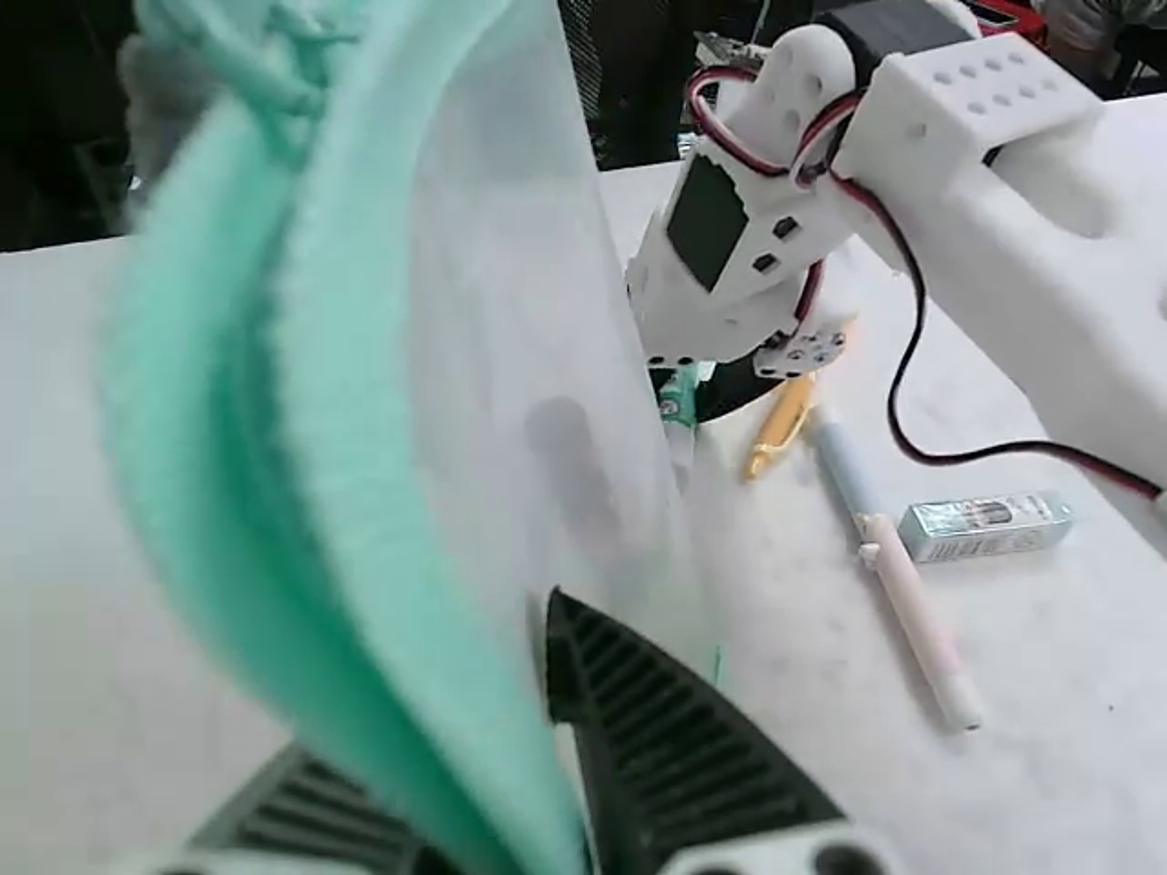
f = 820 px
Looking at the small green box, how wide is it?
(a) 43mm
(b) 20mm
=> b
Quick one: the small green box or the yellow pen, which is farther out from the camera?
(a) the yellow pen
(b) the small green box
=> a
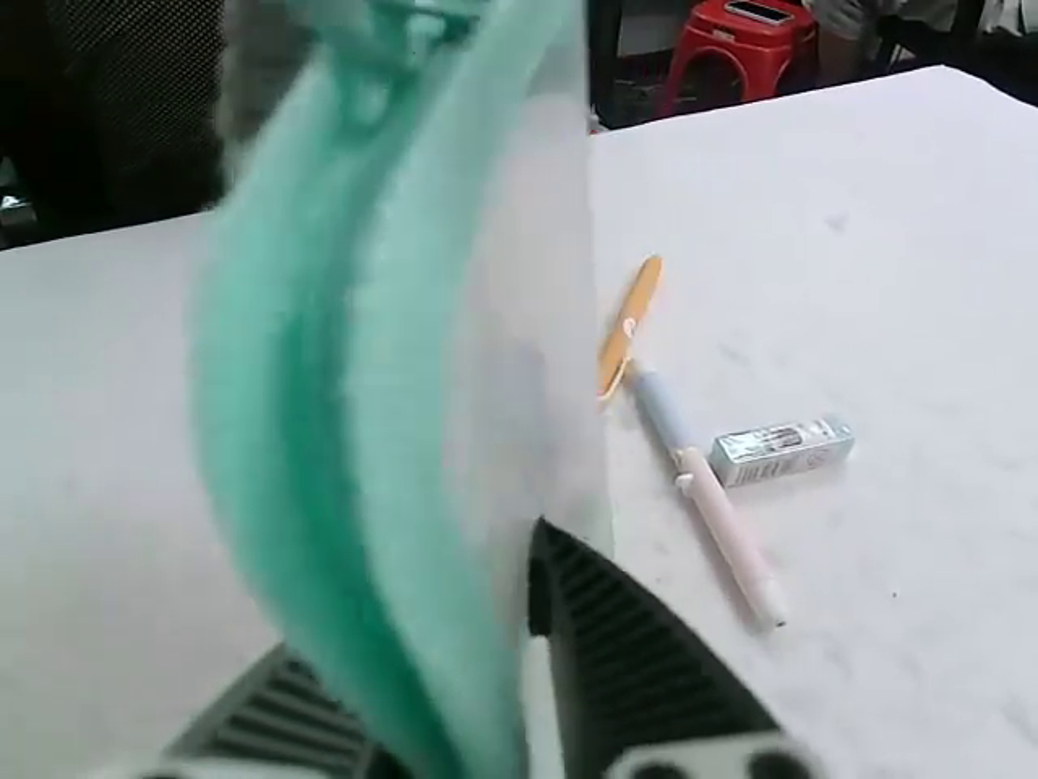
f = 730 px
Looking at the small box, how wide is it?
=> 20mm
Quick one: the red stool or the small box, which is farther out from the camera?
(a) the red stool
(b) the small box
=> a
